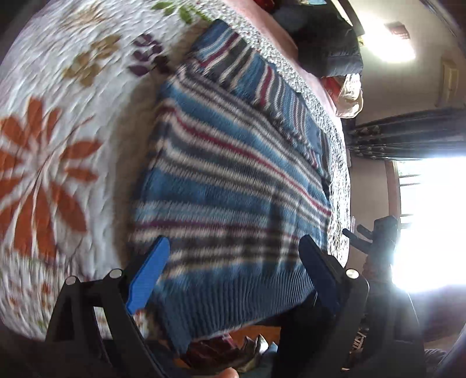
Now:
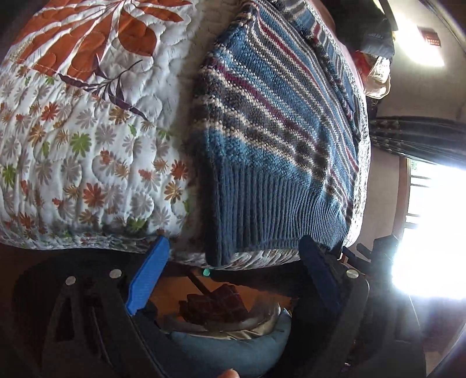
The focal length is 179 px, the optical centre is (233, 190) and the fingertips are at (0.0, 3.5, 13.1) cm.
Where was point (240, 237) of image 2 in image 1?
[193, 334]
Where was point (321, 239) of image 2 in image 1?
[285, 303]
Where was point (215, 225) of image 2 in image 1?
[170, 337]
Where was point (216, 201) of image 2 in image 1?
[166, 325]
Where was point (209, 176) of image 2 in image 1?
[157, 313]
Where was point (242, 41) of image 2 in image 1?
[162, 173]
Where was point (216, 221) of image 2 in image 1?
[170, 336]
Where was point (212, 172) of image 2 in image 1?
[158, 309]
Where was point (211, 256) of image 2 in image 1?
[173, 351]
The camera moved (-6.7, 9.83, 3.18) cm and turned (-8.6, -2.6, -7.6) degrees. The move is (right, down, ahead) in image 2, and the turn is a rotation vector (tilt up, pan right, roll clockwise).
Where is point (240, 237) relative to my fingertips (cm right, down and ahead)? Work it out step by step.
Same point in image 1: (193, 334)
Lens distortion: too large to triangulate
Depth: about 15.3 cm
Right of the camera = (x - centre x) * depth / focal length = (240 - 233) * 15.3 / 179 = 0.6 cm
Down from the camera = (y - centre y) * depth / focal length = (237 - 190) * 15.3 / 179 = 4.0 cm
From the fingertips = (right, down, depth) - fingertips = (0.6, 4.0, 15.3) - (0.0, 3.5, 13.1) = (0.6, 0.5, 2.2) cm
Between the fingers? no
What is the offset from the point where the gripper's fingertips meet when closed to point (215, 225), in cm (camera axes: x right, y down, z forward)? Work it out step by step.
Same point in image 1: (170, 337)
Lens distortion: too large to triangulate
Depth: about 12.5 cm
Right of the camera = (x - centre x) * depth / focal length = (215 - 233) * 12.5 / 179 = -1.3 cm
Down from the camera = (y - centre y) * depth / focal length = (225 - 190) * 12.5 / 179 = 2.4 cm
From the fingertips = (right, down, depth) - fingertips = (-1.3, 2.4, 12.5) - (0.0, 3.5, 13.1) = (-1.3, -1.1, -0.6) cm
Between the fingers? maybe
